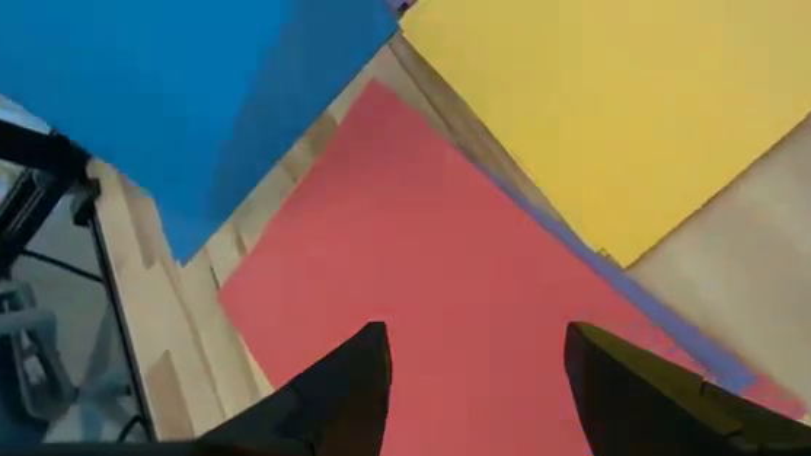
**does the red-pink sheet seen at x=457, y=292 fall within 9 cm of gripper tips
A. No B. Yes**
A

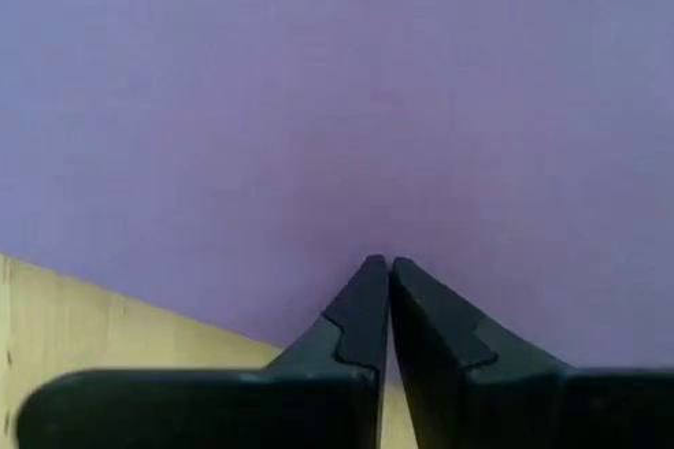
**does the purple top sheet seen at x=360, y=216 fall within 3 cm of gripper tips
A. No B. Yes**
B

